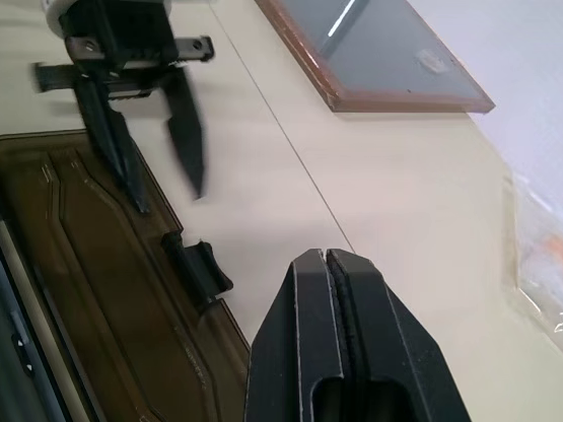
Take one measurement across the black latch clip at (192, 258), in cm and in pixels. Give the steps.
Physical size ≈ 4.4 cm
Edge pixels: (178, 233), (215, 298)
Size in the image = √((215 - 178)² + (298 - 233)²) = 75 px
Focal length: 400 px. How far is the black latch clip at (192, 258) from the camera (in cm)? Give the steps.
Distance from the camera = focal length × physical size / size in the image = 400 × 4.4 / 75 = 23.5 cm
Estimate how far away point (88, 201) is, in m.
0.223
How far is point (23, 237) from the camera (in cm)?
19.8
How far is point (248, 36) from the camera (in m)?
0.434
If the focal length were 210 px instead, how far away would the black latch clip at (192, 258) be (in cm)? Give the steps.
Distance from the camera = focal length × physical size / size in the image = 210 × 4.4 / 75 = 12.3 cm
